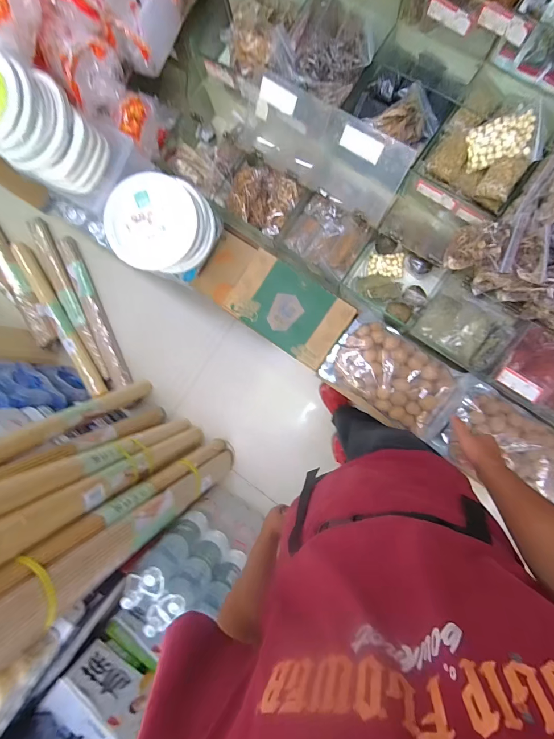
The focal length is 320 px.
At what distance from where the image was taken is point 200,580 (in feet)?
3.28

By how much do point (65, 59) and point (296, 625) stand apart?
1.02m

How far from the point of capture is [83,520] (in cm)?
82.8

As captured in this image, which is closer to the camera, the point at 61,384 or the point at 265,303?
the point at 265,303

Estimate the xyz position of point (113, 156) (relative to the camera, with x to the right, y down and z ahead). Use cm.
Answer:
(-38.4, -50.1, 75.6)

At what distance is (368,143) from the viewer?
27.00 inches

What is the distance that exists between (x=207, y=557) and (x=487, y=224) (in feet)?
3.97

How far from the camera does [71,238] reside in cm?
171.2

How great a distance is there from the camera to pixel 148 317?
5.692 feet

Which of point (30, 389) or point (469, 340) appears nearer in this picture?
point (469, 340)

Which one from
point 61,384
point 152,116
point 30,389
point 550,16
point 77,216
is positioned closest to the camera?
point 550,16

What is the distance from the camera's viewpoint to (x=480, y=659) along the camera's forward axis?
0.20 m

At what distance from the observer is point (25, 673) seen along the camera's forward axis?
0.65 m

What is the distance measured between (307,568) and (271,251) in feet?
2.47

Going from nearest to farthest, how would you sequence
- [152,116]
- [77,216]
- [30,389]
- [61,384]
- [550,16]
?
[550,16] → [152,116] → [77,216] → [30,389] → [61,384]

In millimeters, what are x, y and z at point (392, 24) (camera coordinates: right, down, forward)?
(247, -737, 687)

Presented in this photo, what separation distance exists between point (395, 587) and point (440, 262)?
27.65 inches

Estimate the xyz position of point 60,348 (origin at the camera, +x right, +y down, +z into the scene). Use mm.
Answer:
(-1137, -112, 1690)

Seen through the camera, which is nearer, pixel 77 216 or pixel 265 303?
pixel 265 303

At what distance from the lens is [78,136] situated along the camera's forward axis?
0.68 meters

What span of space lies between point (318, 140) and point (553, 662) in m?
0.89

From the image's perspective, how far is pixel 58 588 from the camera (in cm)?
67.1

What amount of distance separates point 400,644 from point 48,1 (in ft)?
3.69
